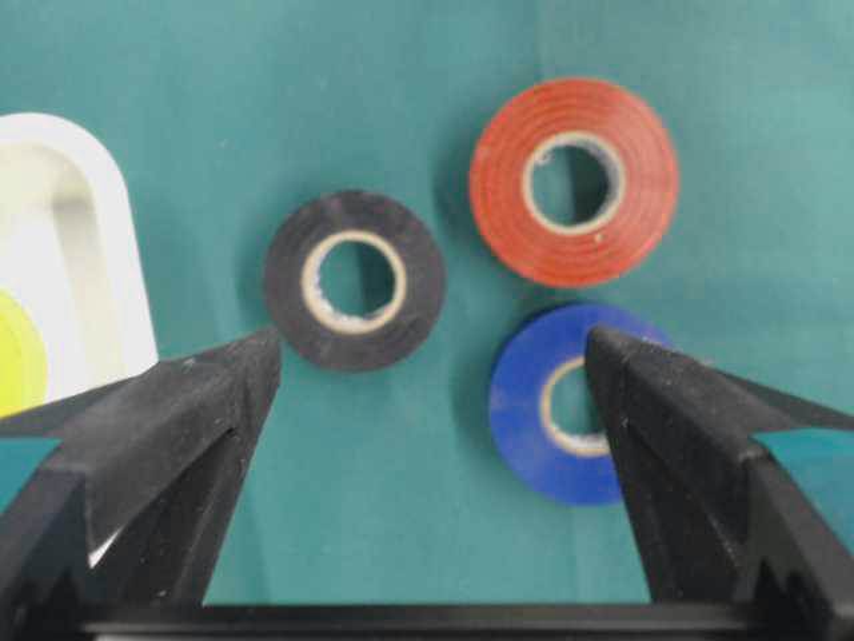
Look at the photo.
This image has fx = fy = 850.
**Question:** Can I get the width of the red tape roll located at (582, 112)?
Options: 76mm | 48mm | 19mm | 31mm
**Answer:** 76mm

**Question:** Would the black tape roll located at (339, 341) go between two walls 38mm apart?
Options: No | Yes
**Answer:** No

